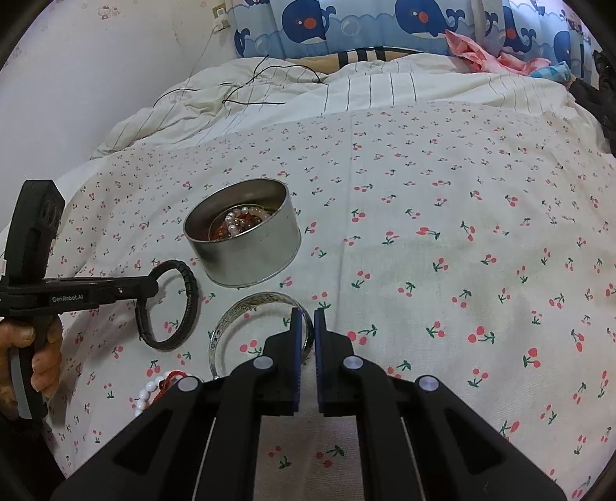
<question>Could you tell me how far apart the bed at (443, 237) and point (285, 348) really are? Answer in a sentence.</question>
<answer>The distance of the bed at (443, 237) from point (285, 348) is about 13.8cm.</answer>
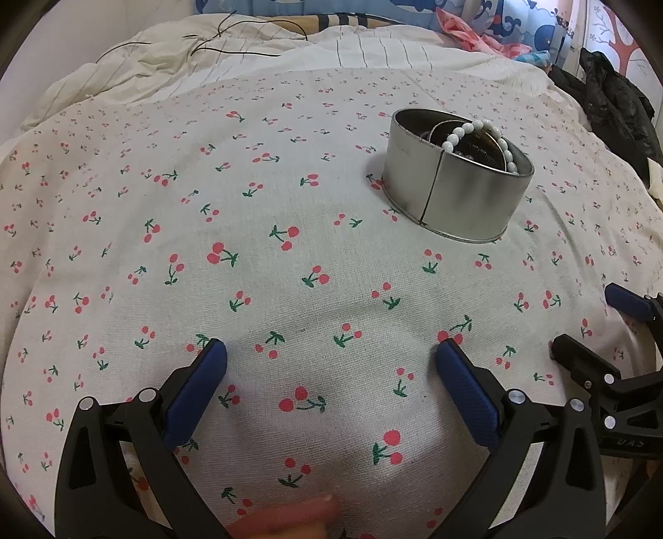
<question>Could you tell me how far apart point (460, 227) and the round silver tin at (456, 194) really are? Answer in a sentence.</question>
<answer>The distance of point (460, 227) from the round silver tin at (456, 194) is about 2.1cm.</answer>
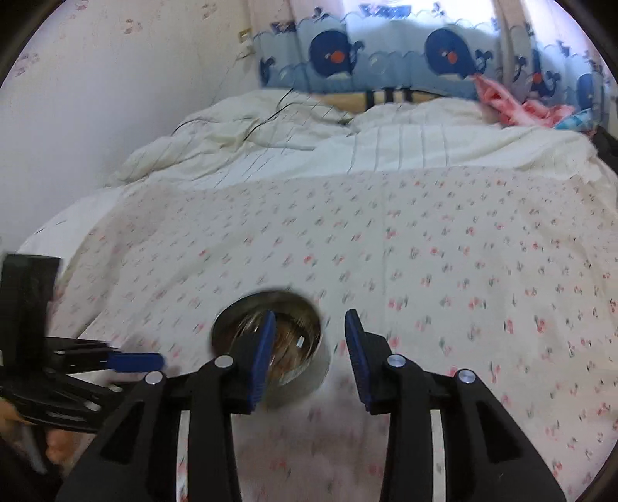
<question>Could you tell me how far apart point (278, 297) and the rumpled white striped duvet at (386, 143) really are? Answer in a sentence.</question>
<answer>The distance of point (278, 297) from the rumpled white striped duvet at (386, 143) is about 45.7cm.</answer>
